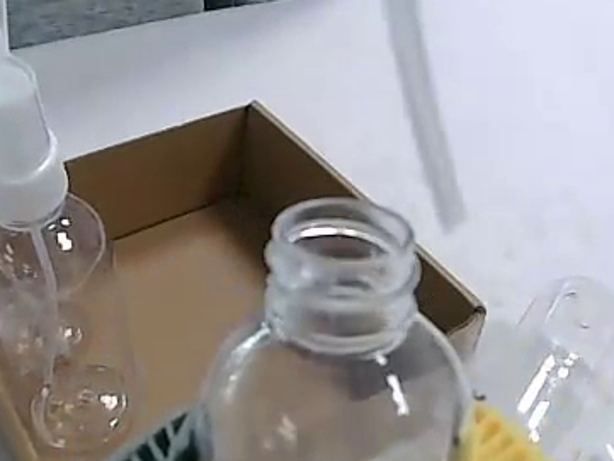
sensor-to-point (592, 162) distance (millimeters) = 474
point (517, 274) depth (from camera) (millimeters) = 394
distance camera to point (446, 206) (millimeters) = 418
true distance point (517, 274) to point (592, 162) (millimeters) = 122
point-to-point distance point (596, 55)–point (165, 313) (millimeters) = 391
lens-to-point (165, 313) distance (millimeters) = 345
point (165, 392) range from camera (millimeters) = 310
